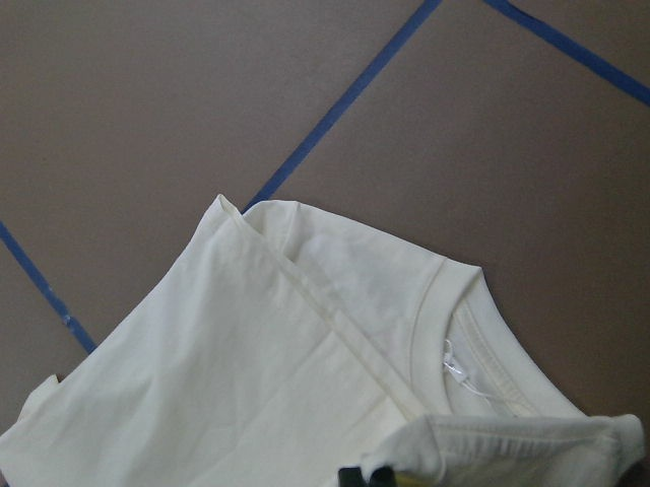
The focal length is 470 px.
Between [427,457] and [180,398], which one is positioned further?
[180,398]

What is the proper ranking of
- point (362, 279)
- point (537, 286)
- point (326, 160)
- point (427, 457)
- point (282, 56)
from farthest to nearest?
point (282, 56) > point (326, 160) > point (362, 279) > point (537, 286) > point (427, 457)

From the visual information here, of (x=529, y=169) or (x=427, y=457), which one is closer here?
(x=427, y=457)

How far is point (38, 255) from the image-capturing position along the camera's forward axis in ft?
1.312

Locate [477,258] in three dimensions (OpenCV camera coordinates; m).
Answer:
(0.096, 0.010, 0.299)

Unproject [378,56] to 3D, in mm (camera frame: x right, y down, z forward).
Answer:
(38, -135, 340)

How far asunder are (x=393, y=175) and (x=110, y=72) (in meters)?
0.269

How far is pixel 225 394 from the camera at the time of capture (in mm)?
330

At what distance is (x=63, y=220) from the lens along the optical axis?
398mm

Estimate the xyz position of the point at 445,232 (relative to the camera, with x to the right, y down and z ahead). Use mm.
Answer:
(78, -6, 307)

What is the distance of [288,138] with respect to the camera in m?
0.350

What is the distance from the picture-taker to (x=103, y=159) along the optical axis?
39.6 centimetres

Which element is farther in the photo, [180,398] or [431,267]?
[180,398]

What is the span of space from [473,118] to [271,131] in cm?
14.6

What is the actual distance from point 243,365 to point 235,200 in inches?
4.79

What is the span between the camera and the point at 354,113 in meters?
0.338

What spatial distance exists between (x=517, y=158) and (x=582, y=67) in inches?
2.81

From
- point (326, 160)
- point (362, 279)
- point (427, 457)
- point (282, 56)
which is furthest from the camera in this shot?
point (282, 56)

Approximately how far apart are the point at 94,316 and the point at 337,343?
0.202m

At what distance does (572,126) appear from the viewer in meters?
0.296

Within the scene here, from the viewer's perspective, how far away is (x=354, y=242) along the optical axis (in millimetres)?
320

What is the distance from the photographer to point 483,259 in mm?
297

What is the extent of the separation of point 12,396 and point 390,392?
312 millimetres
